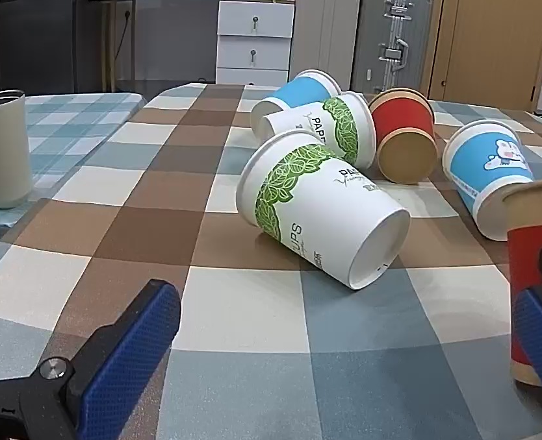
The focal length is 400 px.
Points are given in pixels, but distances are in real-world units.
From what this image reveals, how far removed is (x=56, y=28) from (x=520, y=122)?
2183 millimetres

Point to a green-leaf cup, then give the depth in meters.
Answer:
(318, 209), 0.219 meters

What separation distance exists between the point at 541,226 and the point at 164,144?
37.8cm

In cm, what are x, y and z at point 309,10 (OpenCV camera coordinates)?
(15.4, -100.0, 172.8)

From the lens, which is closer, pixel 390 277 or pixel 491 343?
pixel 491 343

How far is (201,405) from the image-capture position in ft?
0.540

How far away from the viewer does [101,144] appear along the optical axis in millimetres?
421

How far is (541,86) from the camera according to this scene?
2.545 meters

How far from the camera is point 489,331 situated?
7.84 inches

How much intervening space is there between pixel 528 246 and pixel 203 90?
0.593 metres

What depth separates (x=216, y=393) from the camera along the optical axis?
0.171 m

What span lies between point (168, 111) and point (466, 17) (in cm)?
261.7

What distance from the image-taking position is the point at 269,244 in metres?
0.274

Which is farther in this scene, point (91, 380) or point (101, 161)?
point (101, 161)

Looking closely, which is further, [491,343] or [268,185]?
[268,185]

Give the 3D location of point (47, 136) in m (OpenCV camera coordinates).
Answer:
(-0.449, -0.146, 0.693)

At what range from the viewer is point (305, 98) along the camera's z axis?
0.384 m

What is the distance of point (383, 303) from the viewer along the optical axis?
0.224 metres
